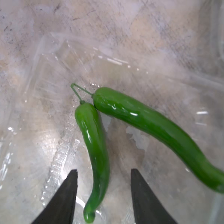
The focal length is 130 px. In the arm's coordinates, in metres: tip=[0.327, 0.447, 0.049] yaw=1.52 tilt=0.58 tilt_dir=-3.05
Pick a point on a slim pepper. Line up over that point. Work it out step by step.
Slim pepper: at (96, 139)
Spot straight below the gripper: (104, 177)
Error right in the image ≈ -0.005 m
Error up in the image ≈ 0.028 m
Image right, in the arm's axes = (cos(yaw), sin(yaw)) = (cos(1.52), sin(1.52)) = (0.051, 0.999)
Image up, in the arm's axes = (-sin(yaw), cos(yaw)) = (-0.999, 0.051)
Move = error right * image right + error up * image up = -0.005 * (0.051, 0.999) + 0.028 * (-0.999, 0.051) = (-0.028, -0.004) m
New position = tip + move = (0.327, 0.447) + (-0.028, -0.004) = (0.299, 0.443) m
Length of the move = sqrt((-0.028)^2 + (-0.004)^2) = 0.028 m
Lined up before the move (within 0.02 m)? 0.028 >= 0.02, so no
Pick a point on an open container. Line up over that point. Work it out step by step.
Open container: at (53, 64)
Spot straight below the gripper: (104, 177)
Error right in the image ≈ -0.059 m
Error up in the image ≈ 0.099 m
Image right, in the arm's axes = (cos(yaw), sin(yaw)) = (cos(1.52), sin(1.52)) = (0.051, 0.999)
Image up, in the arm's axes = (-sin(yaw), cos(yaw)) = (-0.999, 0.051)
Move = error right * image right + error up * image up = -0.059 * (0.051, 0.999) + 0.099 * (-0.999, 0.051) = (-0.102, -0.054) m
New position = tip + move = (0.327, 0.447) + (-0.102, -0.054) = (0.225, 0.393) m
Length of the move = sqrt((-0.102)^2 + (-0.054)^2) = 0.115 m
Lined up before the move (within 0.02 m)? 0.115 >= 0.02, so no
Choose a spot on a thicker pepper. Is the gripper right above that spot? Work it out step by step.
Thicker pepper: at (157, 124)
Spot straight below the gripper: (104, 177)
Error right in the image ≈ 0.038 m
Error up in the image ≈ 0.039 m
Image right, in the arm's axes = (cos(yaw), sin(yaw)) = (cos(1.52), sin(1.52)) = (0.051, 0.999)
Image up, in the arm's axes = (-sin(yaw), cos(yaw)) = (-0.999, 0.051)
Move = error right * image right + error up * image up = 0.038 * (0.051, 0.999) + 0.039 * (-0.999, 0.051) = (-0.037, 0.040) m
New position = tip + move = (0.327, 0.447) + (-0.037, 0.040) = (0.290, 0.487) m
Length of the move = sqrt((-0.037)^2 + 0.040^2) = 0.054 m
Lined up (within 0.02 m)? 0.054 >= 0.02, so no
